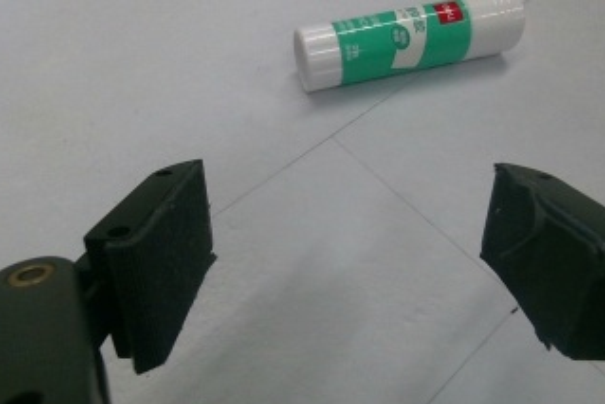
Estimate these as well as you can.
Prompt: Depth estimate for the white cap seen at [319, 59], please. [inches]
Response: approximately 6.3 in

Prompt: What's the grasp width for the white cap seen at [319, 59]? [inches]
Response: approximately 0.8 in

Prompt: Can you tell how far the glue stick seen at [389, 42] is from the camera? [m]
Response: approximately 0.164 m

